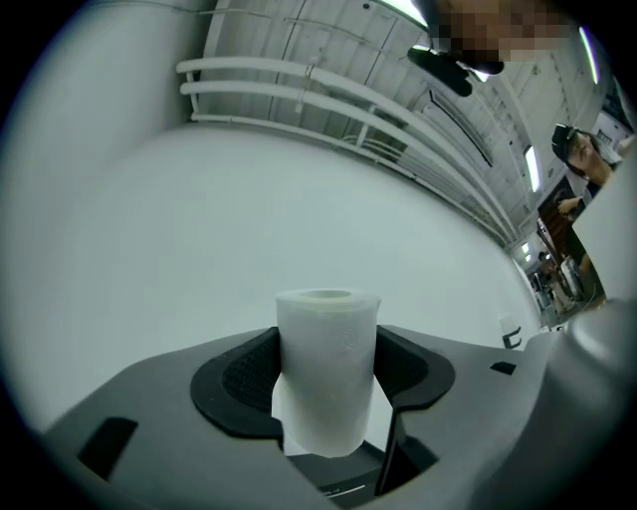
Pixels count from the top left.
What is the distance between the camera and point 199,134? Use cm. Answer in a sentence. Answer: I'd estimate 69.3 centimeters.
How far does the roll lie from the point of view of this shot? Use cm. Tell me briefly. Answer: Maybe 8.2 centimeters.
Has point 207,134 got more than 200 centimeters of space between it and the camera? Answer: no
